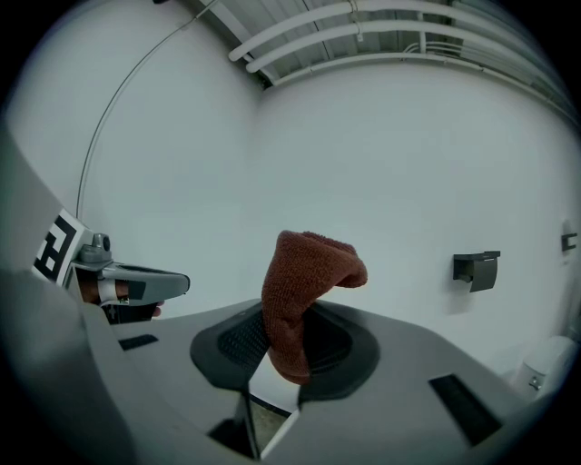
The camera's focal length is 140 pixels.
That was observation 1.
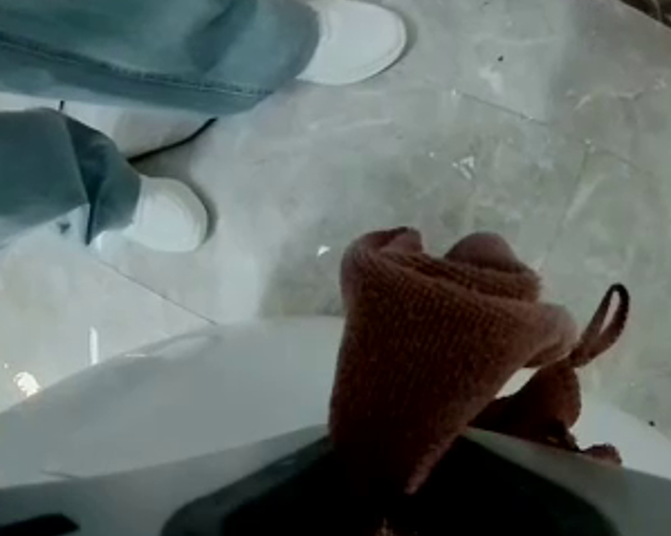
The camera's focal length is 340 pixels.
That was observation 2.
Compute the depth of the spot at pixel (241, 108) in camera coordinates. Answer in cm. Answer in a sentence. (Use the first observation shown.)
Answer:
The camera sees the spot at pixel (241, 108) at a depth of 77.7 cm.
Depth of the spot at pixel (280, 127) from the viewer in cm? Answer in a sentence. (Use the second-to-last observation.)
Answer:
The depth of the spot at pixel (280, 127) is 80.4 cm.
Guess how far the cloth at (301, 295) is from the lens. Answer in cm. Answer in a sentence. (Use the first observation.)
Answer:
The image puts the cloth at (301, 295) at a depth of 7.3 cm.
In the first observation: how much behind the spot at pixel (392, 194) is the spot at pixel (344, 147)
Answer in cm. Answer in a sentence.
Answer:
Along the optical axis, the spot at pixel (344, 147) lies beyond the spot at pixel (392, 194) by 11.2 cm.
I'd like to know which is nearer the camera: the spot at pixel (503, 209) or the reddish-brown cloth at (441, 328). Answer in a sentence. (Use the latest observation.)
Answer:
Between the spot at pixel (503, 209) and the reddish-brown cloth at (441, 328), the one that comes first in depth is the reddish-brown cloth at (441, 328).
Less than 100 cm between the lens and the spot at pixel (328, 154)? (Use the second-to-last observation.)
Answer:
Yes.
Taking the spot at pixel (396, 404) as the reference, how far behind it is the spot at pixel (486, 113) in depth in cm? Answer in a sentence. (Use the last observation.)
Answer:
Compared with the spot at pixel (396, 404), the spot at pixel (486, 113) is farther from the lens by 26.5 cm.
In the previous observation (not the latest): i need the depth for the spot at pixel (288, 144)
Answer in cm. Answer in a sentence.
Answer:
The z-distance from the camera to the spot at pixel (288, 144) is 74.9 cm.
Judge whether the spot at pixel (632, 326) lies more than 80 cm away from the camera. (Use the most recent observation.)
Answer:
No.
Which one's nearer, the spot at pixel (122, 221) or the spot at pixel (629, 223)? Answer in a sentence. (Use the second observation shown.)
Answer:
Looking at the spot at pixel (122, 221) and the spot at pixel (629, 223), the camera sits closer to the spot at pixel (629, 223).
